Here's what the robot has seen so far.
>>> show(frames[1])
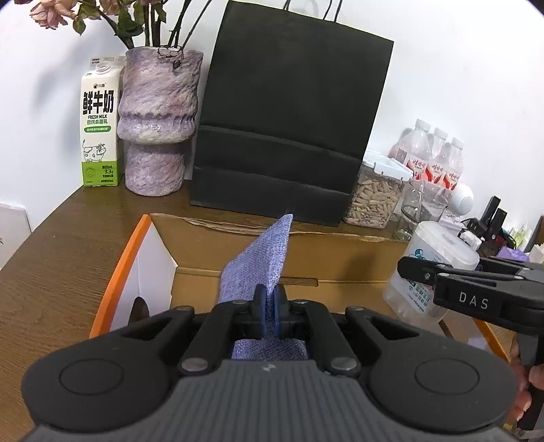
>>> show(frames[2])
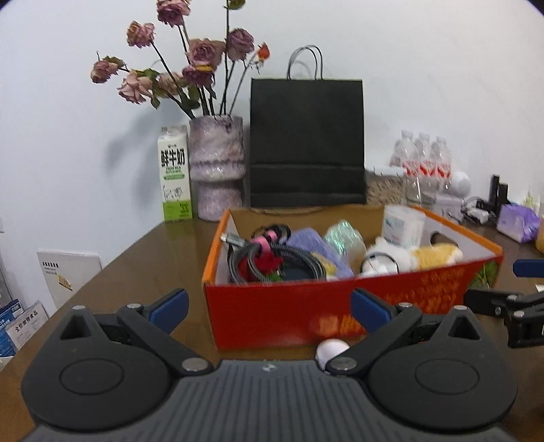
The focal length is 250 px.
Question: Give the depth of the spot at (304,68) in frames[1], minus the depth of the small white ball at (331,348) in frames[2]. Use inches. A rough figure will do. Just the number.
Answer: 5

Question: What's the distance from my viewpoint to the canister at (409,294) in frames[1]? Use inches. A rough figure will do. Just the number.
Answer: 8

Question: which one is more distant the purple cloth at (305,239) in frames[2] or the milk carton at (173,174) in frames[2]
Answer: milk carton

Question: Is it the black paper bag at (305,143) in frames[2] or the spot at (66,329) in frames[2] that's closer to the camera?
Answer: spot at (66,329) in frames[2]

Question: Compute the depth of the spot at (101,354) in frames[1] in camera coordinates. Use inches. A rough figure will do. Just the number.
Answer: 2

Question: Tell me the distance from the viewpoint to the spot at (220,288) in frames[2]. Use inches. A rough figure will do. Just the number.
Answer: 7

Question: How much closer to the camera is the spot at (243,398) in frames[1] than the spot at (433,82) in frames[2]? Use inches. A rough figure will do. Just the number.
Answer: 20

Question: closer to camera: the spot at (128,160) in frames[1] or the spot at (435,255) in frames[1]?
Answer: spot at (435,255) in frames[1]

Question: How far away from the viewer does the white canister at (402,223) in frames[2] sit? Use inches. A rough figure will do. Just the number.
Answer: 12

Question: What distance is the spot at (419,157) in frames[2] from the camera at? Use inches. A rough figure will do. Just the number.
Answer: 23

